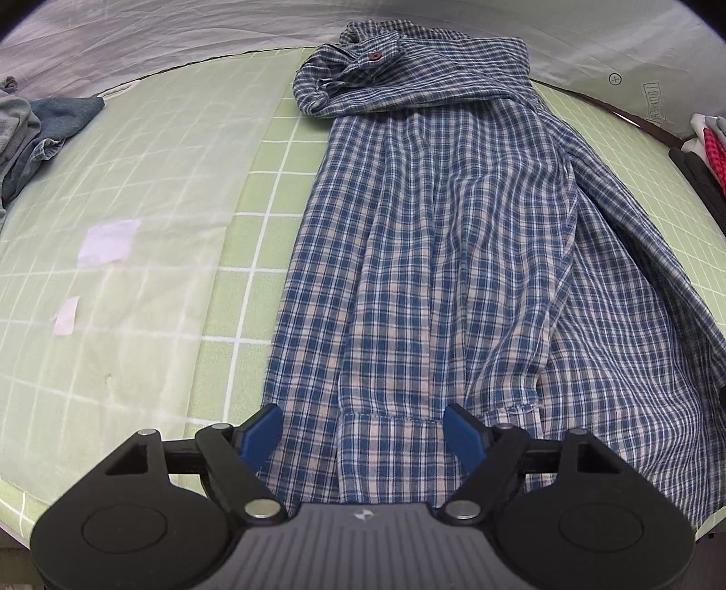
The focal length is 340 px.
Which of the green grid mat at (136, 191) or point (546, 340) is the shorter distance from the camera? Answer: point (546, 340)
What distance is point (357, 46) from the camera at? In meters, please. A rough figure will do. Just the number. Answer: 0.28
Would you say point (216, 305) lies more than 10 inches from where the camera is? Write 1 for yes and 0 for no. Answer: 0
